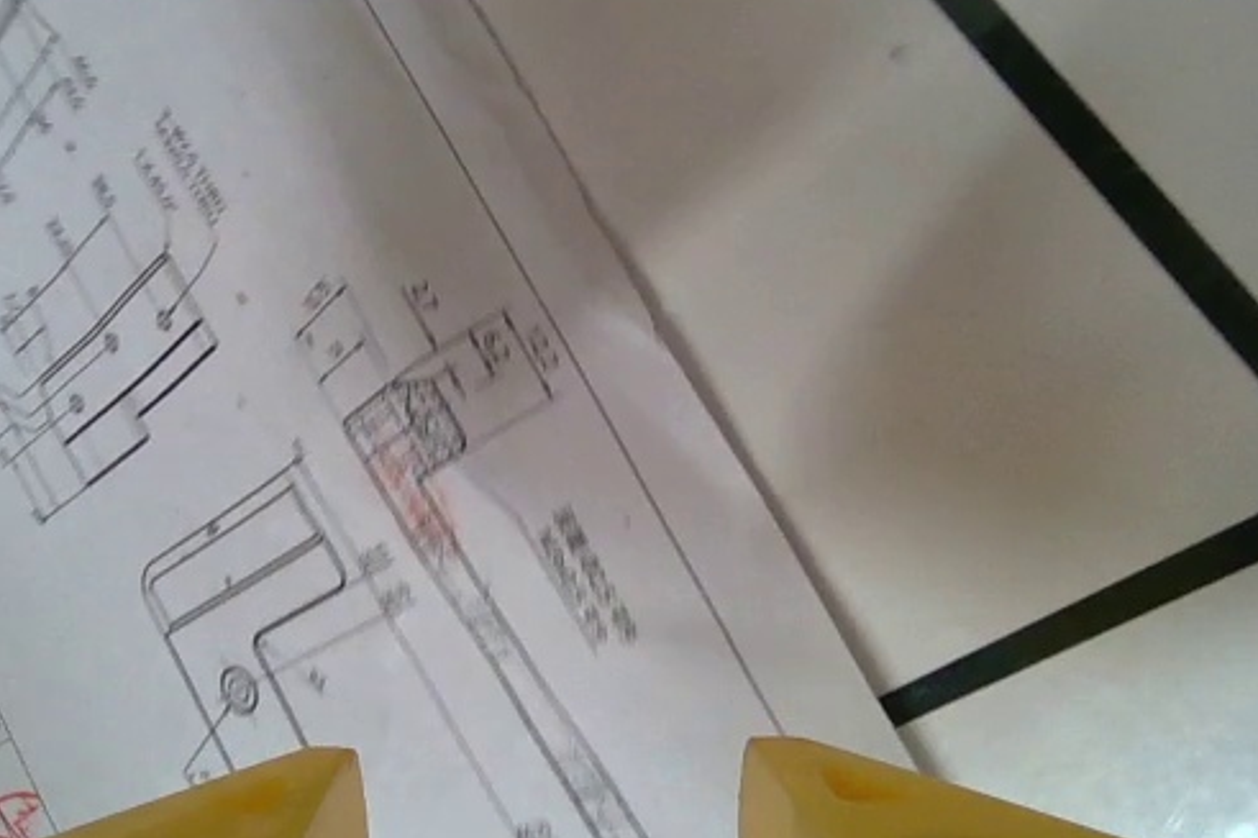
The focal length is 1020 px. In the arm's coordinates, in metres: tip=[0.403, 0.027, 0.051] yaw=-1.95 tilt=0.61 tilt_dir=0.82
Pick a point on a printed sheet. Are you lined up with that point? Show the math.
Printed sheet: pixel (93, 311)
Going straight down, the gripper lands at: (715, 636)
Offset right in the image ≈ -0.112 m
Offset up in the image ≈ 0.034 m
Image right, in the arm's axes = (cos(yaw), sin(yaw)) = (cos(-1.95), sin(-1.95)) = (-0.370, -0.929)
Image up, in the arm's axes = (-sin(yaw), cos(yaw)) = (0.929, -0.370)
Move = offset right * image right + offset up * image up = -0.112 * (-0.370, -0.929) + 0.034 * (0.929, -0.370) = (0.073, 0.091) m
New position = tip + move = (0.403, 0.027) + (0.073, 0.091) = (0.476, 0.118) m
Length of the move = sqrt(0.073^2 + 0.091^2) = 0.117 m
Lined up (within 0.02 m)? 0.117 >= 0.02, so no
